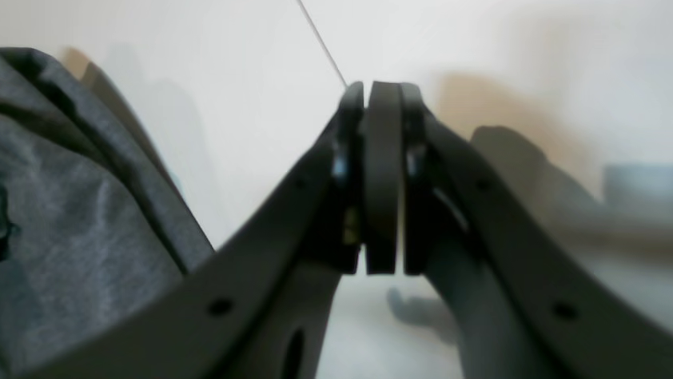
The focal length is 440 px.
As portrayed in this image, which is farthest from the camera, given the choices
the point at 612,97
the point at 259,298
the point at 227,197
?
the point at 227,197

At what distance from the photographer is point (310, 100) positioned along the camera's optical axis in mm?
210

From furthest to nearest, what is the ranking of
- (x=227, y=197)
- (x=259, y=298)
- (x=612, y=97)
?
(x=227, y=197), (x=612, y=97), (x=259, y=298)

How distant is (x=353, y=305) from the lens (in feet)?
0.73

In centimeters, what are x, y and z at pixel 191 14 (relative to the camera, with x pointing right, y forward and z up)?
(-7.4, 22.9, 9.0)

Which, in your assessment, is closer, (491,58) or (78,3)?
(491,58)

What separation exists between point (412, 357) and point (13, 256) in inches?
10.42

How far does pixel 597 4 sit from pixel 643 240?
93 mm

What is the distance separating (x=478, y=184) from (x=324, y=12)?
144 millimetres

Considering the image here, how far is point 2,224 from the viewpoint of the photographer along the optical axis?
0.30 metres

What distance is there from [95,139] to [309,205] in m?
0.23

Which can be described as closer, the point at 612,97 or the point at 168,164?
the point at 612,97

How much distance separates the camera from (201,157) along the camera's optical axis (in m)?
0.25

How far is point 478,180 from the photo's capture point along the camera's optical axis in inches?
3.27

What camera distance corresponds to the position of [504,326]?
6.2 cm

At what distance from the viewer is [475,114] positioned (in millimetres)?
177

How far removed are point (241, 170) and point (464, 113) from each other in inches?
4.69

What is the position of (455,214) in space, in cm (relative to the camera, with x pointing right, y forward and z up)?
(2.2, 7.9, -0.5)

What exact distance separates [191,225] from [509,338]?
22.0cm

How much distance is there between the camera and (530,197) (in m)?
0.17

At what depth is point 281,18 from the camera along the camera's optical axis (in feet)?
0.68

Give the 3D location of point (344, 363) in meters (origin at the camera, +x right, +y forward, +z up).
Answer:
(0.005, 0.233, -0.088)

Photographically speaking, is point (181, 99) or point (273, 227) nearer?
point (273, 227)
